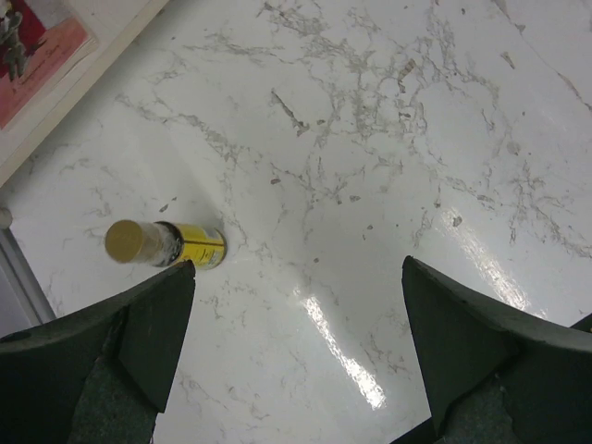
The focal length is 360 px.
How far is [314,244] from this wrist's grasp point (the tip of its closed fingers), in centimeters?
22.7

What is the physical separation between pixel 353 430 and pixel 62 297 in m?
0.347

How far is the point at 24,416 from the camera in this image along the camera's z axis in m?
0.061

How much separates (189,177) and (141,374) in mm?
324

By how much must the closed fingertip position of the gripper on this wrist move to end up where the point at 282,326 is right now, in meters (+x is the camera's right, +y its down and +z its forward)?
(-0.018, 0.087, 0.222)

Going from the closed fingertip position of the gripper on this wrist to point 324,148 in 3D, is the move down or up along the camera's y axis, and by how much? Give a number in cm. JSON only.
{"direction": "up", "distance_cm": 9.8}

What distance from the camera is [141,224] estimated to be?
0.243m

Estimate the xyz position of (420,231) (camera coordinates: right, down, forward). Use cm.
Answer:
(11.9, 0.8, 36.3)

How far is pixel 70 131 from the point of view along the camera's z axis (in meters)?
0.425

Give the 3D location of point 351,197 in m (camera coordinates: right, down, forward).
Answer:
(0.051, -0.027, 0.375)

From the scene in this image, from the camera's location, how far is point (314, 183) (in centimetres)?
38.2

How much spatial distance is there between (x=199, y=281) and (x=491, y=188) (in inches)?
12.40

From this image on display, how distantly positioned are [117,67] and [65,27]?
7.8 cm

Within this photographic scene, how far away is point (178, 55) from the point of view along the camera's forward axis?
41.7 cm

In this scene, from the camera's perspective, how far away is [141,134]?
16.25 inches

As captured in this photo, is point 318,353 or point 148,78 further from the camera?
point 148,78

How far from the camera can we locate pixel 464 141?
36.6cm

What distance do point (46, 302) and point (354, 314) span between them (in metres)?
0.354

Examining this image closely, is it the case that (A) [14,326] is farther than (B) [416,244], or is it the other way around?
(A) [14,326]

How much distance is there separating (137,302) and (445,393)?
9.2 cm

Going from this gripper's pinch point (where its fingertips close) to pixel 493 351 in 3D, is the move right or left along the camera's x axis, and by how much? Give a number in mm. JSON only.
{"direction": "right", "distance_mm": 44}

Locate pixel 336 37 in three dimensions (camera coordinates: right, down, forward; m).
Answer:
(0.038, -0.204, 0.395)

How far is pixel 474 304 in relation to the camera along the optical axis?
0.095 meters

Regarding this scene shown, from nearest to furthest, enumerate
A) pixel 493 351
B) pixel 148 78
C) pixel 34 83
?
pixel 493 351 < pixel 34 83 < pixel 148 78

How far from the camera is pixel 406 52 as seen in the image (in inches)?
15.09

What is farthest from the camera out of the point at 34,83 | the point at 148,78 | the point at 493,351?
the point at 148,78

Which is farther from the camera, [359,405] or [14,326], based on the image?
[14,326]
